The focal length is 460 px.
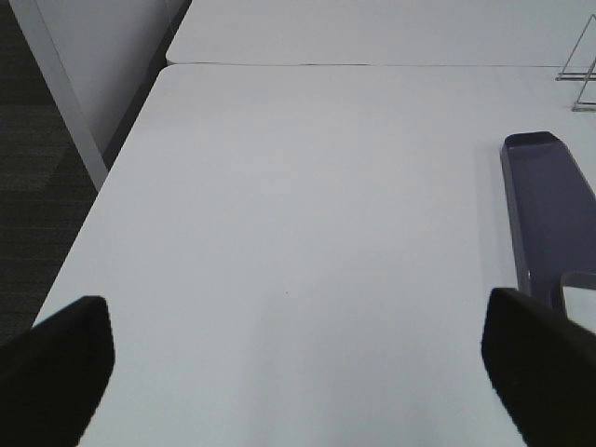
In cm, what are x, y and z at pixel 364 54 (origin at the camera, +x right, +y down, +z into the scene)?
(10.3, -22.4, 69.6)

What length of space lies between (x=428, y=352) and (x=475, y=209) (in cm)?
17.4

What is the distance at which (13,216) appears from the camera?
1.35 meters

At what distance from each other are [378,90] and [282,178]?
211 millimetres

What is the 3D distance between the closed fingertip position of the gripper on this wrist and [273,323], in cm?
29.2

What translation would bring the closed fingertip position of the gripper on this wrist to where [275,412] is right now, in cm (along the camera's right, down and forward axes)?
(-1.6, 12.8, 23.3)

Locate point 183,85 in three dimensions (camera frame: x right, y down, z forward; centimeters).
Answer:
(-15.7, -16.5, 64.6)

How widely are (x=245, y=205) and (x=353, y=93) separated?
9.52 inches

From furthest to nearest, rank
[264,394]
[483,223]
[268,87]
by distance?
[268,87] > [483,223] > [264,394]

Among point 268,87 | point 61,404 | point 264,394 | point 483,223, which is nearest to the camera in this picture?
point 61,404

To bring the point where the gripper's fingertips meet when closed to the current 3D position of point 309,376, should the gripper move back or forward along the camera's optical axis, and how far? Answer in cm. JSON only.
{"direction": "forward", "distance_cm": 25.1}

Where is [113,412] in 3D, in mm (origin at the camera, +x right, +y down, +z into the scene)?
(-141, 160, 356)

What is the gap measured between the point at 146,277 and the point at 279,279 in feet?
0.41

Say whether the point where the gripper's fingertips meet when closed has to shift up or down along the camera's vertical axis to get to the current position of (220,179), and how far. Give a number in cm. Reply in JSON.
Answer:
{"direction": "up", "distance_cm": 5.9}

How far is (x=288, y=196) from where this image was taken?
0.50m

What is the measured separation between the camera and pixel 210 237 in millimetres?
468

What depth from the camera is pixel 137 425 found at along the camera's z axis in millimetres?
350

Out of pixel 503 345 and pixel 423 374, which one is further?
pixel 423 374

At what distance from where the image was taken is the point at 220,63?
0.68 metres

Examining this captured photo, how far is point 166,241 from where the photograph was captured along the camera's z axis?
46.4 centimetres

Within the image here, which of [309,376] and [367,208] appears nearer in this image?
[309,376]

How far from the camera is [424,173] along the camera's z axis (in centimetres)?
52.3

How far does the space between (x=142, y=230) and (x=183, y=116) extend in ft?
0.62

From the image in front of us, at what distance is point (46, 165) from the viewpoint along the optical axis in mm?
1495

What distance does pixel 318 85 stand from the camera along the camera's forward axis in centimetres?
64.3

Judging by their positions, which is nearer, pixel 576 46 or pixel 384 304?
pixel 384 304

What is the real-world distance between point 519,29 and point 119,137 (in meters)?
0.64
